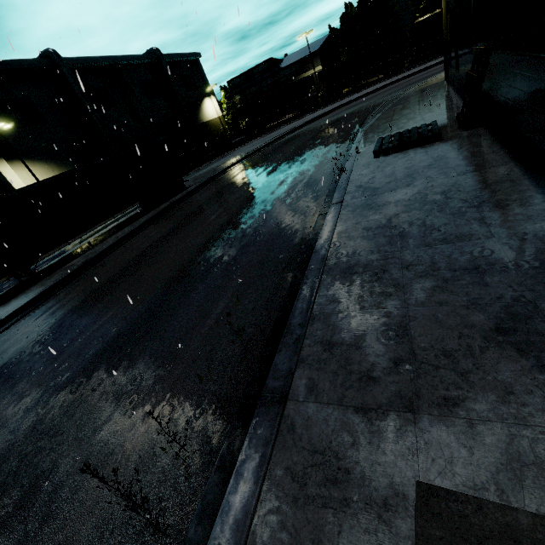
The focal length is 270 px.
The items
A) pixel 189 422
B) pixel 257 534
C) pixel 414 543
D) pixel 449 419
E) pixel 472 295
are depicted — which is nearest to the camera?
pixel 414 543

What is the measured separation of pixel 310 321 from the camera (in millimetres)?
3896

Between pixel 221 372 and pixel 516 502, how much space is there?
3.29m

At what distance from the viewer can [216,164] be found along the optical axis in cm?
2681

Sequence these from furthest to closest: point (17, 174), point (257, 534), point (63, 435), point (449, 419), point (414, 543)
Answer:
point (17, 174) → point (63, 435) → point (449, 419) → point (257, 534) → point (414, 543)

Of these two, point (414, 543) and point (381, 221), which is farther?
point (381, 221)

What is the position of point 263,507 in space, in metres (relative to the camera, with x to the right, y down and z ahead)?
(-0.07, 1.96, 2.28)

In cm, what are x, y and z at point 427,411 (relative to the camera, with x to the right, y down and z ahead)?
(138, 123, 241)

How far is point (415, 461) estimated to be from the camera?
2154 mm

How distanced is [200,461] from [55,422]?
3.14 metres

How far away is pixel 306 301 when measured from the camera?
4254mm

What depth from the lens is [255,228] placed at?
8.69 metres

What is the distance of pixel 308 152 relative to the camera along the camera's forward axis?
1616 cm

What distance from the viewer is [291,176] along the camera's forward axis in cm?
1264

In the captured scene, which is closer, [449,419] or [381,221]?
[449,419]

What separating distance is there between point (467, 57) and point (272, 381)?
14.5 meters

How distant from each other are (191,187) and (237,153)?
35.1 ft

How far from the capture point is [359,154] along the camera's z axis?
10414 millimetres

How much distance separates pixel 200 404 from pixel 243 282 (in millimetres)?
2867

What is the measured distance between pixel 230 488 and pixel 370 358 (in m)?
1.87

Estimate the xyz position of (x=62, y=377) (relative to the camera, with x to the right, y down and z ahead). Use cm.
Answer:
(-430, 215, 558)

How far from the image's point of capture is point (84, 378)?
5.27 metres

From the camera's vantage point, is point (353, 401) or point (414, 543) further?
point (353, 401)
